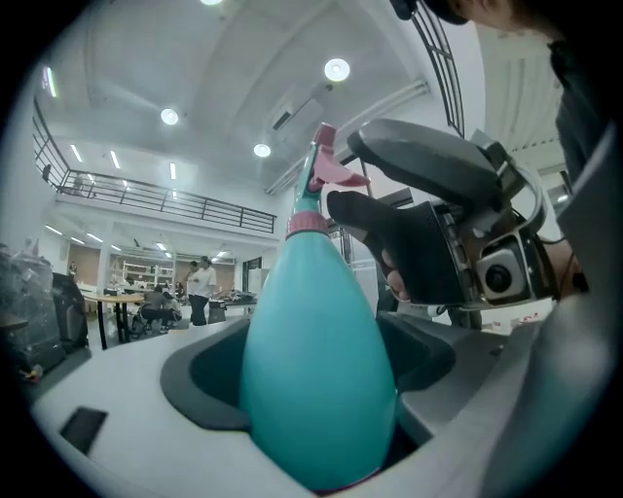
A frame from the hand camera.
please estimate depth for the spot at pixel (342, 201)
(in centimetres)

10.3 cm

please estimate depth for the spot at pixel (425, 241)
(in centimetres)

8.6 cm

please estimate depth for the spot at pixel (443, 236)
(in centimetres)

8.0 cm

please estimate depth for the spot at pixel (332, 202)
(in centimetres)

10.6 cm

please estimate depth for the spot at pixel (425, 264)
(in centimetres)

8.4 cm

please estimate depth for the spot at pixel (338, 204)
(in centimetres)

10.5 cm

